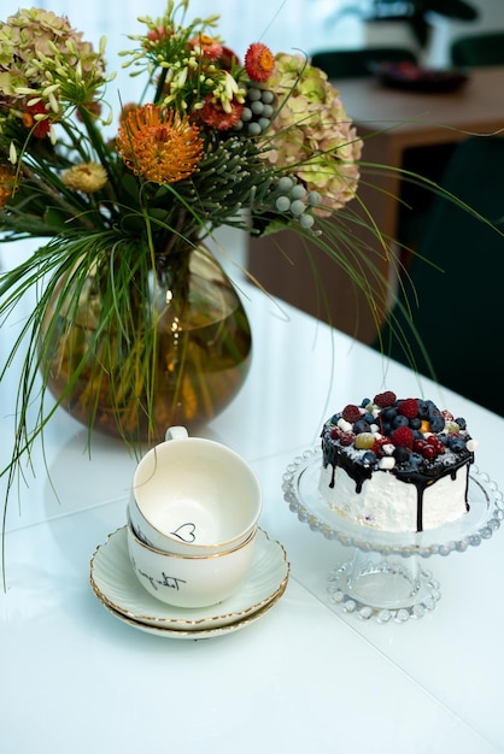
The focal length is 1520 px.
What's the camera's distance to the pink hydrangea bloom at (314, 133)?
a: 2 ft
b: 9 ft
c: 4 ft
c
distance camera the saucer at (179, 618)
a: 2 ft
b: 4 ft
b
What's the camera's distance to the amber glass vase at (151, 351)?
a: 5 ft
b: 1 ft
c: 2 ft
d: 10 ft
a
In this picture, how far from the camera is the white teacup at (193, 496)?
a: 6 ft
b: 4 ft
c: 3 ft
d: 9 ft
b
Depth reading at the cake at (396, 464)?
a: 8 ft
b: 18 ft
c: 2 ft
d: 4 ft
d
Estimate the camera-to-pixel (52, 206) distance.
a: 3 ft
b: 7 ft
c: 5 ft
c
